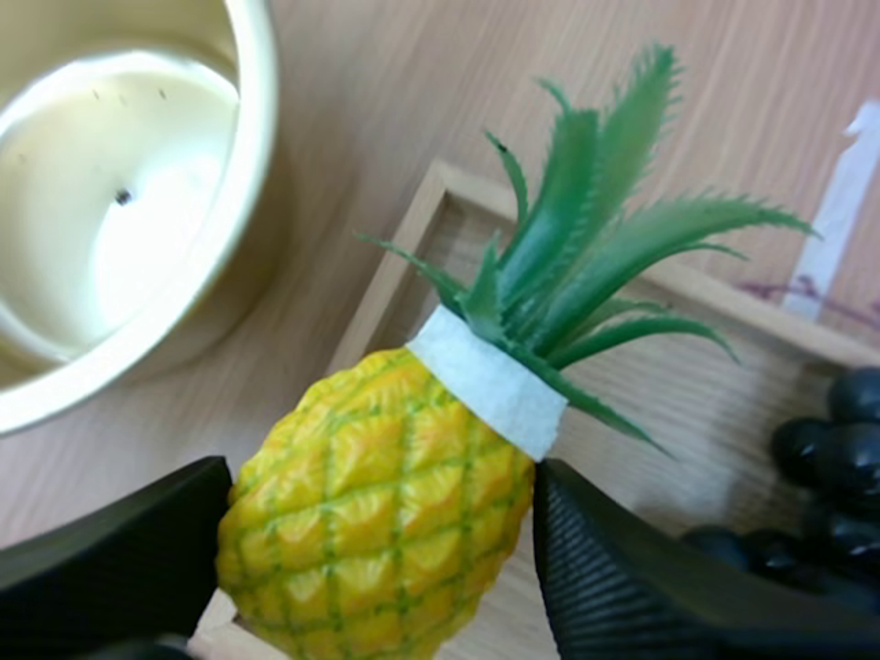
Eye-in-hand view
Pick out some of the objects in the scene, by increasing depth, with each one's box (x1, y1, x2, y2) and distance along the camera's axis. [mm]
black grape bunch: [682, 367, 880, 613]; 133 mm
wooden tray: [195, 162, 880, 660]; 169 mm
gold metal pot: [0, 0, 278, 436]; 203 mm

